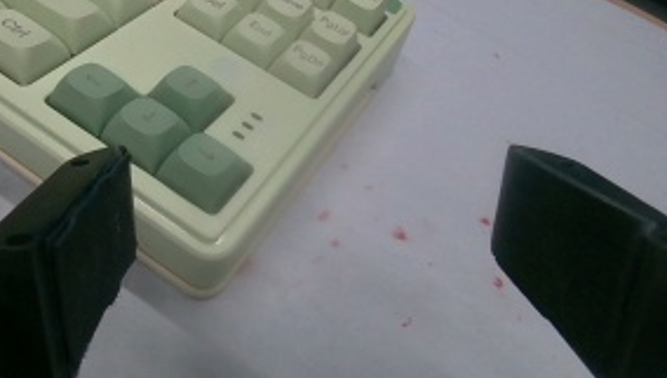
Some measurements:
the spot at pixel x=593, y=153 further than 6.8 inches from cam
Yes.
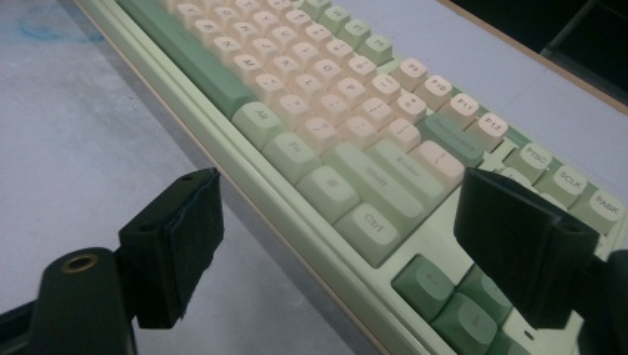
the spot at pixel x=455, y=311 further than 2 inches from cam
Yes.
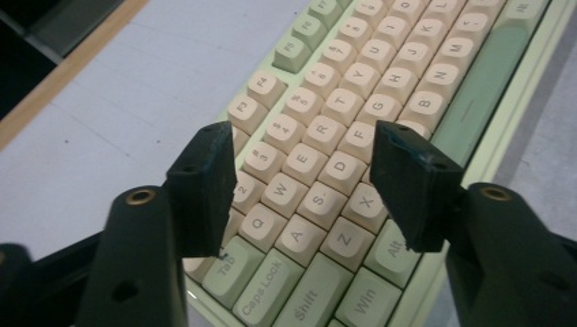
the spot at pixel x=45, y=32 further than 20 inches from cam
Yes.
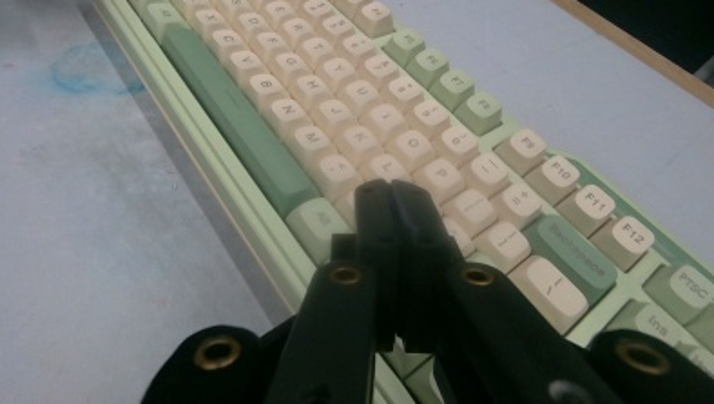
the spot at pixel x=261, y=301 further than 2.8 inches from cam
Yes.
